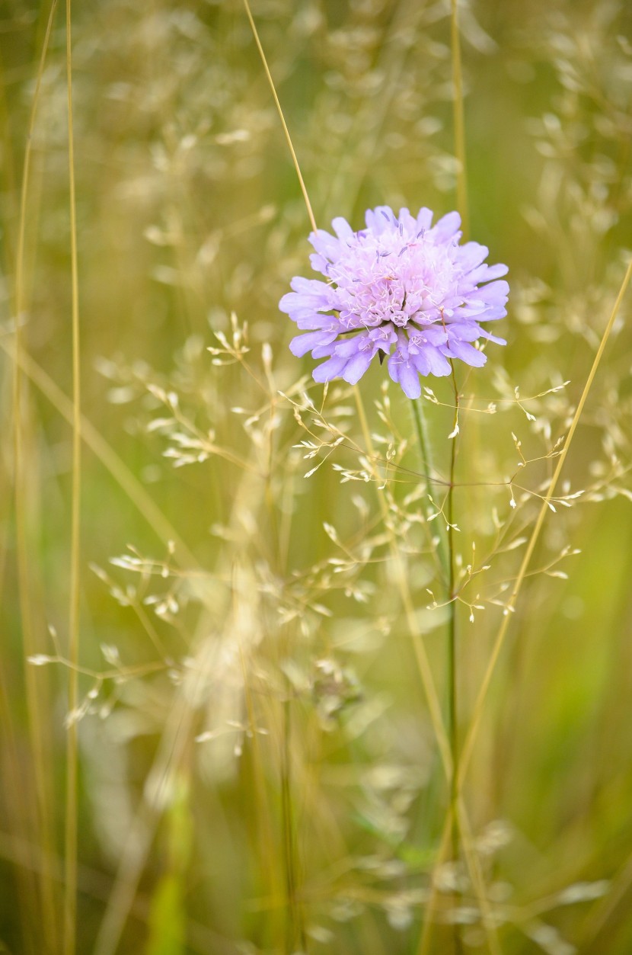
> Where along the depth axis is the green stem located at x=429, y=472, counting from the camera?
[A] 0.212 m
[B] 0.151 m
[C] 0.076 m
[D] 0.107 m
[B] 0.151 m
